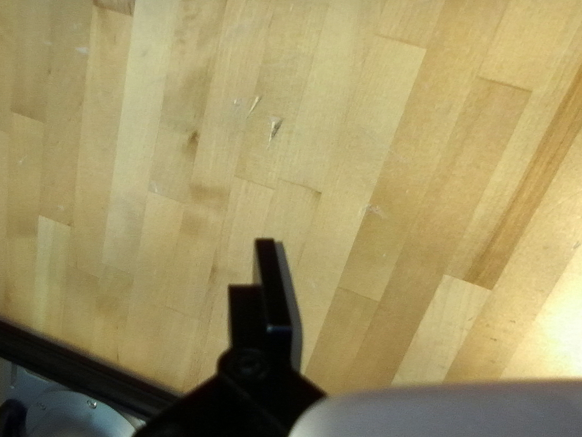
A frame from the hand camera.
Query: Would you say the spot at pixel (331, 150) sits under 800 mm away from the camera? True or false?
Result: true
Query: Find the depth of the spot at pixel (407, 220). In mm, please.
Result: 354
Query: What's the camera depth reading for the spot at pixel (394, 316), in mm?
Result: 382
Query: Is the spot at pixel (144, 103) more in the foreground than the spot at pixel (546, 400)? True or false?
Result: false
